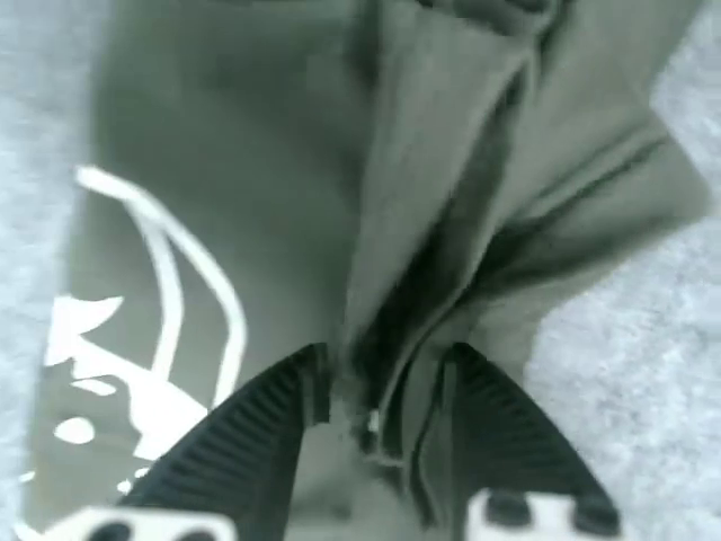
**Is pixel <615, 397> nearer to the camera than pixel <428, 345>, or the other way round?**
Pixel <428, 345>.

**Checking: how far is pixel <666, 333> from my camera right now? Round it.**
15 centimeters.

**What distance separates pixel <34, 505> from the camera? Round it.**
18 centimeters.

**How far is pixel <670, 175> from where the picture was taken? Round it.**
13 centimeters.

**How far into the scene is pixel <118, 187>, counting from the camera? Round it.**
14 centimeters.

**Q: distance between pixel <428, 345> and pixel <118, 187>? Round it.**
10 centimeters.

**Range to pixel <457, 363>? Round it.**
12 centimeters.

